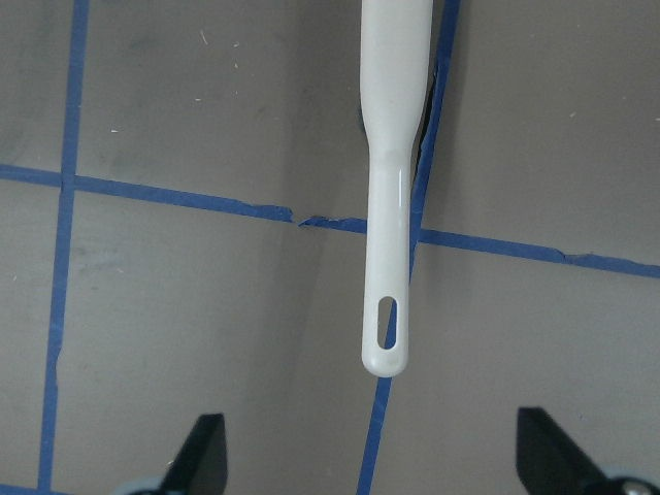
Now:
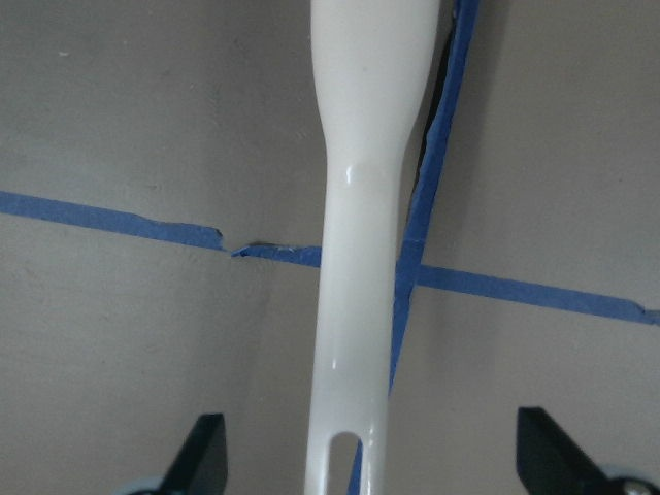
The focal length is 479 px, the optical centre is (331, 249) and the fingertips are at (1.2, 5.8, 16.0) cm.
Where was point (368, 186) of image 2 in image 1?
[394, 165]
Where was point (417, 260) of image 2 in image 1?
[418, 225]
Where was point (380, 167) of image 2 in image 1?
[401, 153]
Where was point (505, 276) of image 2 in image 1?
[474, 235]
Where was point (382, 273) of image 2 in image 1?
[404, 220]
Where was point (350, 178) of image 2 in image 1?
[384, 160]
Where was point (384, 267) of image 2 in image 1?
[405, 216]
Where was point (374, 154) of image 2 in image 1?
[398, 144]
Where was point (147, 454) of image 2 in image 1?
[233, 373]
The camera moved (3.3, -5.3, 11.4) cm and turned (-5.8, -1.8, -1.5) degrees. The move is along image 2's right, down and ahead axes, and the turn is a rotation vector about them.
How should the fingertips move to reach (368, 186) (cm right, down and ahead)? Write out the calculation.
Match in image 1: (394, 165)
Lens distortion: small
Without the rotation = (394, 165) rotated by (5.8, 1.8, 1.5) degrees = (414, 115)
Disparity in y = 115 − 186 = -71 px
Pixels from centre = 115 − 249 = -134 px
Depth = (focal length × move down − pixels from centre × move ahead) ÷ disparity = (479 × (-5.3) − (-134) × 11.4) ÷ (-71) = (-2538.7 − (-1527.6)) ÷ (-71) = -1011.1 ÷ (-71) = 14.2 cm
Right of the camera = (x − centre x) × depth ÷ focal length = (368 − 331) × 14.2 ÷ 479 = 1.1 cm
Down from the camera = (y − centre y) × depth ÷ focal length = (186 − 249) × 14.2 ÷ 479 = -1.9 cm
Offset = (right, down, depth) − fingertips = (1.1, -1.9, 14.2) − (1.2, 5.8, 16.0) = (-0.1, -7.7, -1.8) cm
Between the fingers? no
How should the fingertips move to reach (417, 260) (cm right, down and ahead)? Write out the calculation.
Match in image 1: (418, 225)
Lens distortion: small
Without the rotation = (418, 225) rotated by (5.8, 1.8, 1.5) degrees = (436, 178)
Disparity in y = 178 − 260 = -82 px
Pixels from centre = 178 − 249 = -71 px
Depth = (focal length × move down − pixels from centre × move ahead) ÷ disparity = (479 × (-5.3) − (-71) × 11.4) ÷ (-82) = (-2538.7 − (-809.4)) ÷ (-82) = -1729.3 ÷ (-82) = 21.1 cm
Right of the camera = (x − centre x) × depth ÷ focal length = (417 − 331) × 21.1 ÷ 479 = 3.8 cm
Down from the camera = (y − centre y) × depth ÷ focal length = (260 − 249) × 21.1 ÷ 479 = 0.5 cm
Offset = (right, down, depth) − fingertips = (3.8, 0.5, 21.1) − (1.2, 5.8, 16.0) = (2.6, -5.3, 5.1) cm
Between the fingers? no
